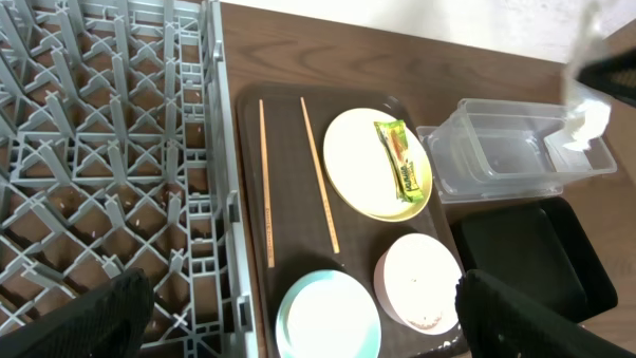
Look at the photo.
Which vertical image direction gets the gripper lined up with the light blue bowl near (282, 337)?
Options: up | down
down

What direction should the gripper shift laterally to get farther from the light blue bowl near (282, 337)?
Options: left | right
right

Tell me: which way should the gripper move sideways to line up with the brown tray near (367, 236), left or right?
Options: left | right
right

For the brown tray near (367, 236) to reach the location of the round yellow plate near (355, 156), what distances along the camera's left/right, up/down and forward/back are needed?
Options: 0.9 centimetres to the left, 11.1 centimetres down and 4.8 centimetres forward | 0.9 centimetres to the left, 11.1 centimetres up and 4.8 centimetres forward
0.9 centimetres to the left, 11.1 centimetres up and 4.8 centimetres forward

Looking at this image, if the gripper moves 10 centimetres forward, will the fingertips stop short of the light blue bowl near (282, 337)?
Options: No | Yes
Yes

